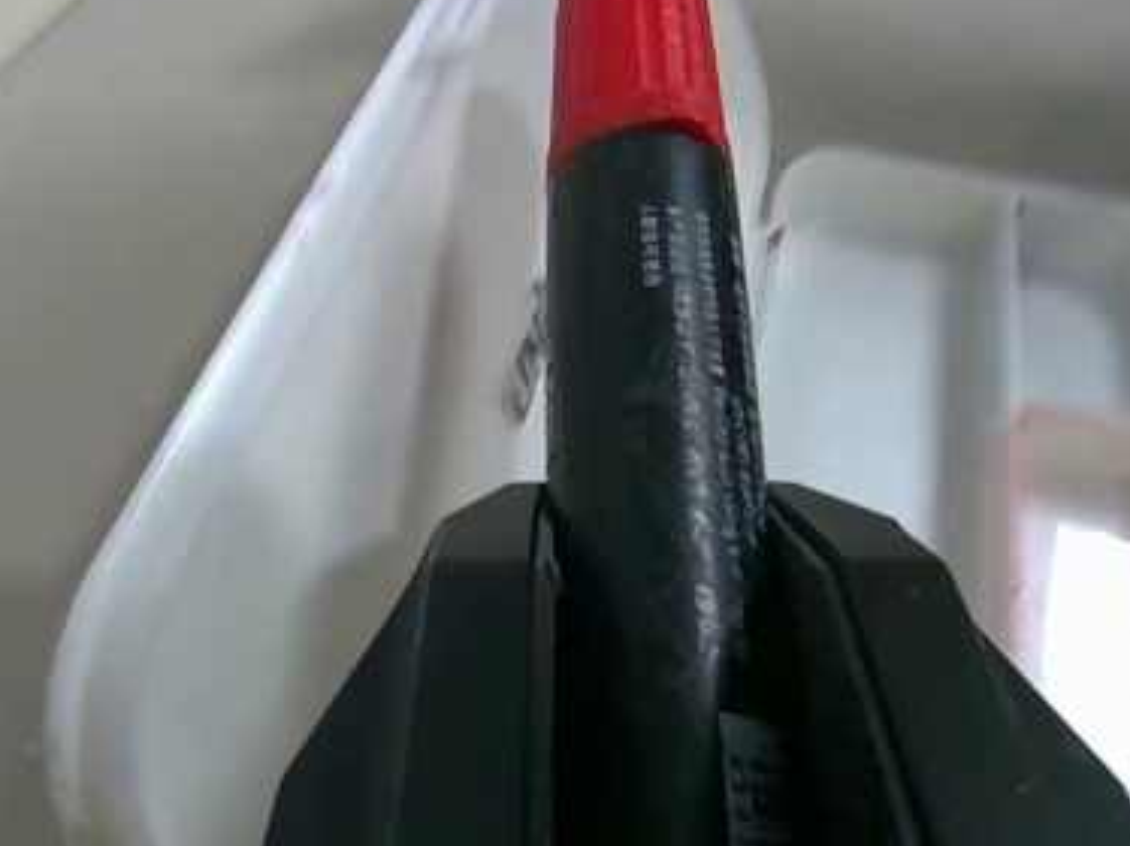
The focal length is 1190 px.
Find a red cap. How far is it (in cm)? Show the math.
Pixel: (636, 34)
Edge pixels: (555, 63), (714, 47)
Span in the image = √((714 - 555)² + (63 - 47)²) = 160 px
True span ≈ 1.6 cm
Depth = focal length · true span / span in the image = 1190 · 1.6 / 160 = 11.9 cm
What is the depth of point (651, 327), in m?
0.098
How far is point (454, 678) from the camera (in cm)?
6.7
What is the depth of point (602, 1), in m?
0.124
